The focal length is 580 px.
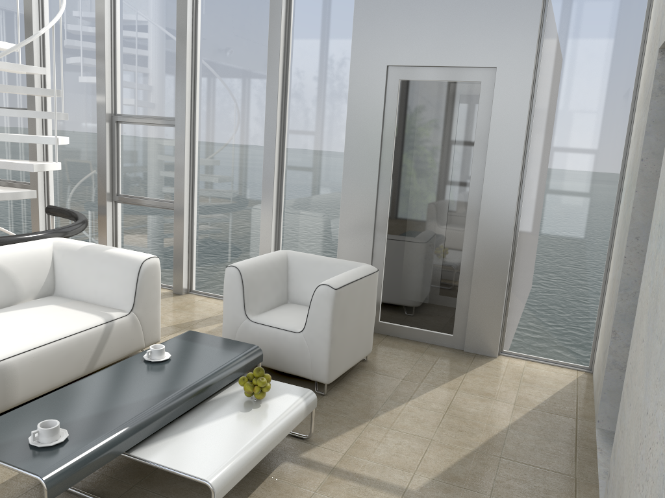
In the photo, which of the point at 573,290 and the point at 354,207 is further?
the point at 354,207

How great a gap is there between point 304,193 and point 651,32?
8.87 feet

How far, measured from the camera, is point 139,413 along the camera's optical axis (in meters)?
2.36

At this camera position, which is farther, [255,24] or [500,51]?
[255,24]

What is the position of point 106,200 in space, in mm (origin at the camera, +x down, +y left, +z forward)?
(-469, 2196, 5589)

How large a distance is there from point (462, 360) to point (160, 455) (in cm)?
256

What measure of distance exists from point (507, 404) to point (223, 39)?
370cm

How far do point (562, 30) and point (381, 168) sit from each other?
1565 mm

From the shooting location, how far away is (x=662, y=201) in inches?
82.1

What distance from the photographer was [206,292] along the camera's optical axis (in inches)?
214

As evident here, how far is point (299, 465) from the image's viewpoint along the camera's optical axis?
275 cm

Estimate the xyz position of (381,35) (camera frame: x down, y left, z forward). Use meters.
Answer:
(-1.59, -0.37, 4.30)

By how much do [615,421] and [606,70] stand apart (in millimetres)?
2268

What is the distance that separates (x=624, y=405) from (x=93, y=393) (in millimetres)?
2205

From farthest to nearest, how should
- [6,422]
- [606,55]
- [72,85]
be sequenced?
[72,85]
[606,55]
[6,422]

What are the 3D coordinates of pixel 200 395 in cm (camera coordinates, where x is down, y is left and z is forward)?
(68, 61, 267)

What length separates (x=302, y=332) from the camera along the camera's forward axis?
3.50m

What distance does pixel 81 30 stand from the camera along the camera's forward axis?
554 cm

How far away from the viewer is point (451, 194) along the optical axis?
431 cm

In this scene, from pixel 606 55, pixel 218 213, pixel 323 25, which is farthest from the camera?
pixel 218 213

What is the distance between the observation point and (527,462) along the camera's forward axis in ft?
9.56

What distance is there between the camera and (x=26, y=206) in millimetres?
6188

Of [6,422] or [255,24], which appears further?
[255,24]
